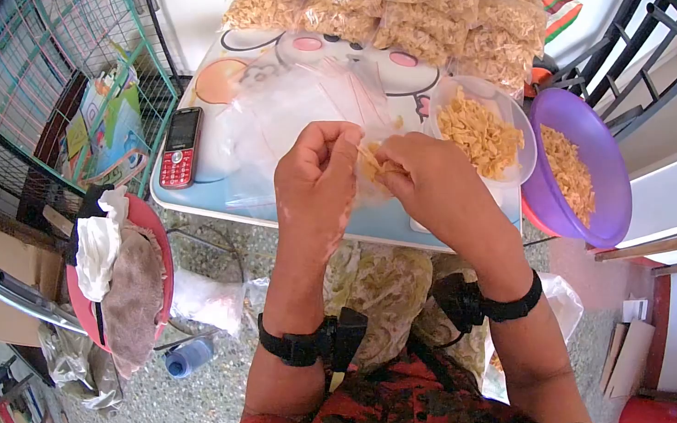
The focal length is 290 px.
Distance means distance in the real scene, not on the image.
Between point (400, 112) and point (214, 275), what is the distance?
735 millimetres

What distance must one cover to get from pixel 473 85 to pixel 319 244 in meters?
0.43

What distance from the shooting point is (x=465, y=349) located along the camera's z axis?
0.38 metres

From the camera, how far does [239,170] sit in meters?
0.37

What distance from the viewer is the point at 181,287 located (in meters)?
0.70

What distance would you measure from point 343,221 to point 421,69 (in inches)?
14.56

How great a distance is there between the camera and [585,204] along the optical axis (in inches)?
19.24

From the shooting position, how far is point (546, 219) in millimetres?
449

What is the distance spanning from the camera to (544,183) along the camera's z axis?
0.39 m

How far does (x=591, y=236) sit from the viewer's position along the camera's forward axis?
0.36 metres

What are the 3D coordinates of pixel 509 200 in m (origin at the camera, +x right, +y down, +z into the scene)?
(0.259, -0.018, 0.378)

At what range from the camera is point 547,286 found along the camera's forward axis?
50.6cm

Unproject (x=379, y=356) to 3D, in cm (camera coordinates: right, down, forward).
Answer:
(5.0, 19.5, 34.4)

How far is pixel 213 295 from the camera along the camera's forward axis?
71.5 centimetres

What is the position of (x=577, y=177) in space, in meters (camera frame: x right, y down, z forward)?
(0.535, -0.081, 0.472)
